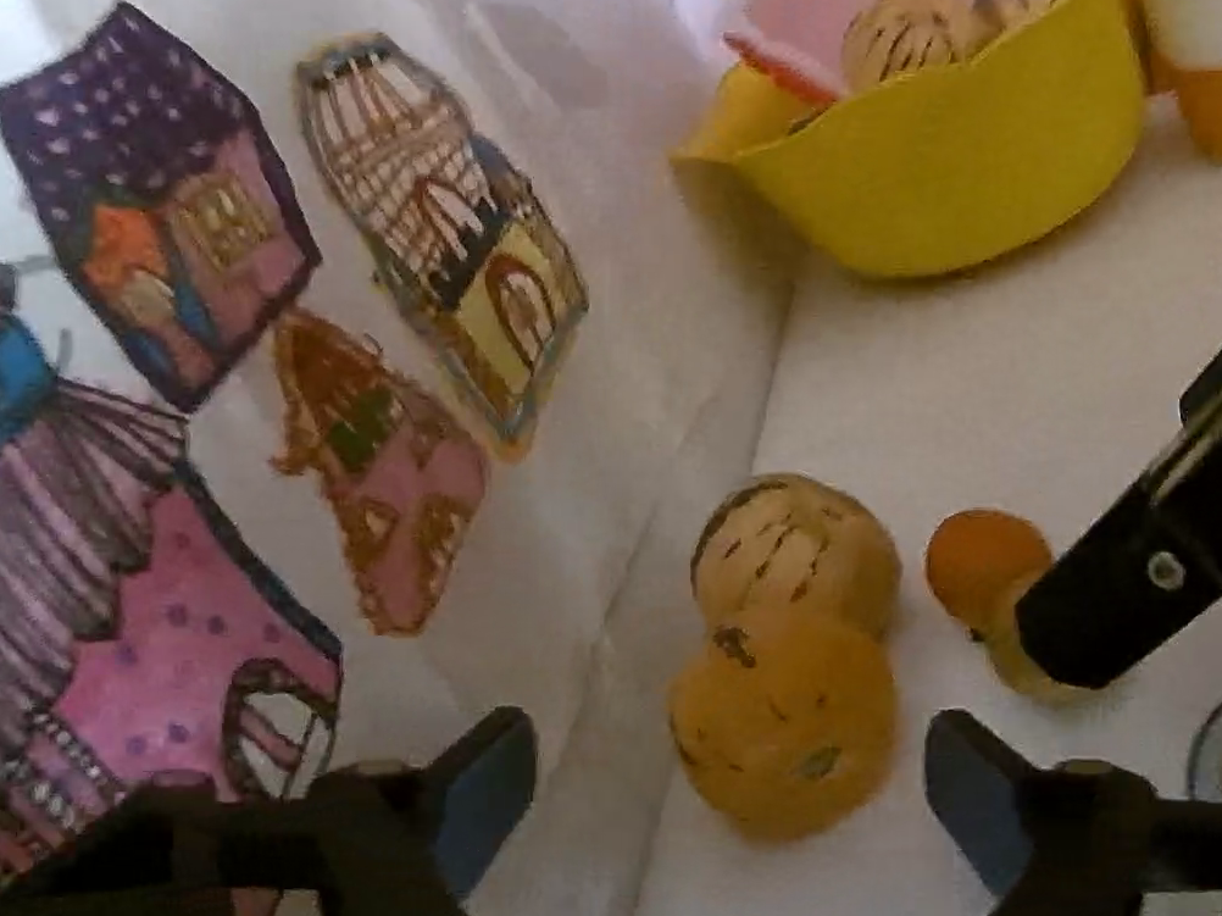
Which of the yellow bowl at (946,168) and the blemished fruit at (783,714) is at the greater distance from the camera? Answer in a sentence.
In this photo, of the yellow bowl at (946,168) and the blemished fruit at (783,714), the more distant one is the yellow bowl.
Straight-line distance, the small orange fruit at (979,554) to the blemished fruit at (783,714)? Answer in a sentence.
The direct distance between the small orange fruit at (979,554) and the blemished fruit at (783,714) works out to 6.0 centimetres.
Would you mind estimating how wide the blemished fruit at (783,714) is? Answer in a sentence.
The estimated width of the blemished fruit at (783,714) is 4.4 centimetres.
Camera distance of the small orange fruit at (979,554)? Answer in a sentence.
Seen from the camera, the small orange fruit at (979,554) lies at a depth of 19.1 centimetres.
